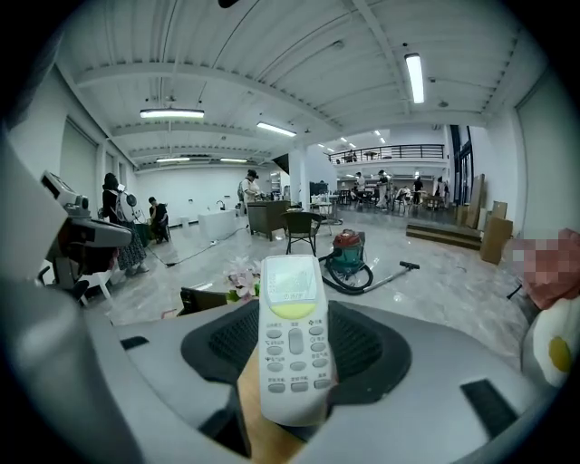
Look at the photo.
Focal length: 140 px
closer one? point [404, 291] / point [309, 176]
The closer one is point [404, 291].
Work out how far point [217, 178] is from the camera's viewpoint. No need to be exact.
Somewhere near 5.3 m.
If I'm looking through this camera, how far away is point [413, 275]? No need to be exact.
It's about 1.2 m away.
Determine whether point [269, 241] is located at a distance greater than 1 m from the camera. Reply YES or NO.
YES
please estimate depth for point [255, 222]
No need to be exact.
2.9 m or so.
the depth at point [203, 121]? No need to be exact.
It's 2.5 m away.
how far point [413, 275] from point [404, 291]
No need to be exact.
Roughly 0.4 m.
I need the actual distance from point [269, 241] to point [309, 176], not the on-screen one. No need to be exact.
Approximately 3.5 m.
